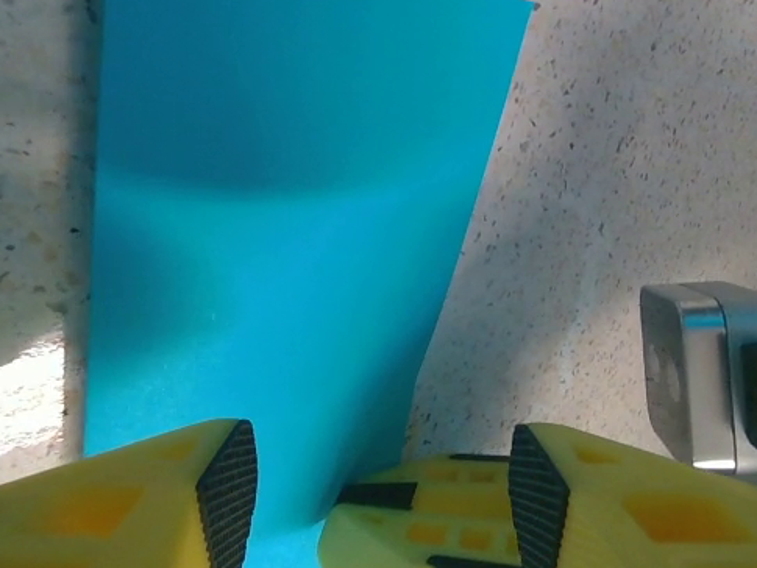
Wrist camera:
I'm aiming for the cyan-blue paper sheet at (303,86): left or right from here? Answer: Left
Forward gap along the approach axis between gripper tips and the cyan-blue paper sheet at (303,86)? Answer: About 5.0cm
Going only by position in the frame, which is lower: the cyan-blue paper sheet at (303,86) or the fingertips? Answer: The fingertips
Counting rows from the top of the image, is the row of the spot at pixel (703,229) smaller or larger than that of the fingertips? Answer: Smaller
